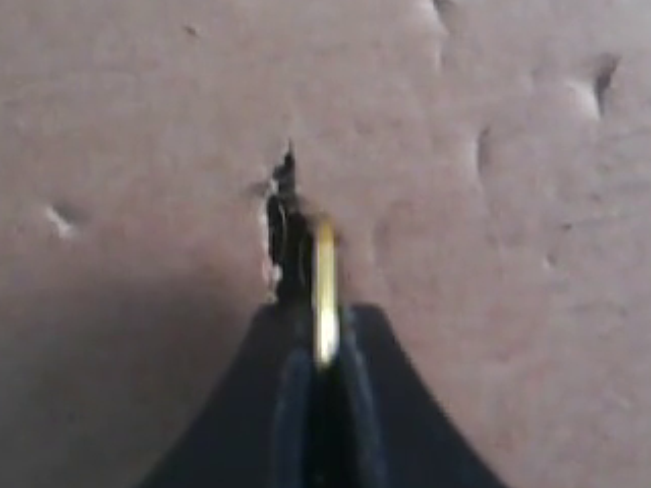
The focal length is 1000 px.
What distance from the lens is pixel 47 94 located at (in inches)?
5.41

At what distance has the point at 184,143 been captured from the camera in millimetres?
141

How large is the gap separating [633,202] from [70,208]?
82 millimetres

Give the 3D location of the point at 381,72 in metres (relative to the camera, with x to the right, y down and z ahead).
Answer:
(0.008, -0.025, 0.143)

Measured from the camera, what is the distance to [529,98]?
5.77 inches

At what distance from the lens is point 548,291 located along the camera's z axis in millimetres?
150

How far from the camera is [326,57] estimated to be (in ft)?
0.466

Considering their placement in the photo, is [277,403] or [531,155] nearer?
[277,403]

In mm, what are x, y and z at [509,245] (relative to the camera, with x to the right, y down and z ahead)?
(27, 0, 149)

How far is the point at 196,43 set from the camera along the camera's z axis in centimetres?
13.9

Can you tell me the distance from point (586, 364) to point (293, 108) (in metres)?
0.058

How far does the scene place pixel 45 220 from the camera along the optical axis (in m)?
0.139

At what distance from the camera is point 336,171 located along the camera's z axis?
0.144 m

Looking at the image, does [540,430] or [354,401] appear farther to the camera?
[540,430]

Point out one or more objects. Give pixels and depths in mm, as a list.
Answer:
- box (82,35): 137 mm

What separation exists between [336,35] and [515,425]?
0.063 metres
